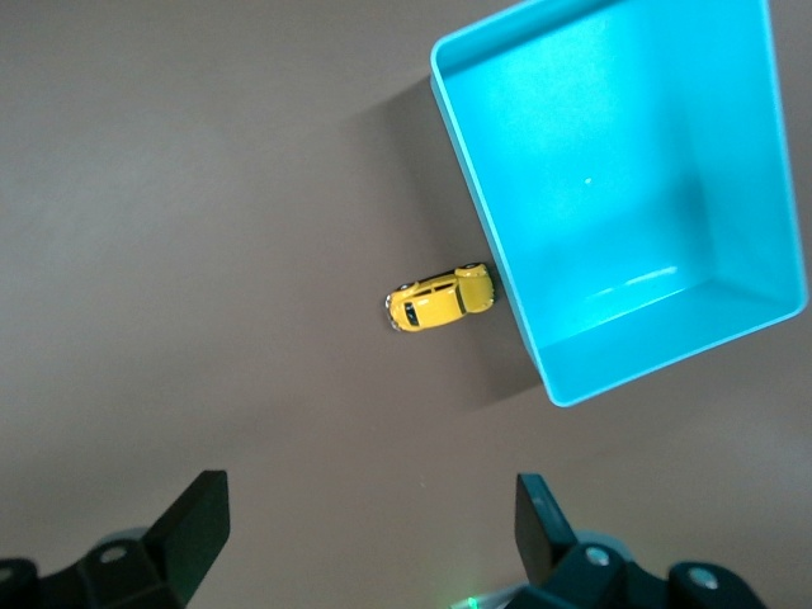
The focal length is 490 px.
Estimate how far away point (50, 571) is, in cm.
57.7
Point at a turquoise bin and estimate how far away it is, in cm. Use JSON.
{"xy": [615, 127], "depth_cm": 47.5}
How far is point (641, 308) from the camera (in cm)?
53.5
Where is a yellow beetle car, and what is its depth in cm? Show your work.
Location: (435, 301)
Opposite edges: (389, 315), (492, 283)
Size in pixels = √((492 − 389)² + (315 − 283)²) = 108 px
Actual size ≈ 10.7 cm
Distance = focal length × actual size / size in pixels = 490 × 10.7 / 108 = 48.5 cm
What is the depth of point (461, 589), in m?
0.638
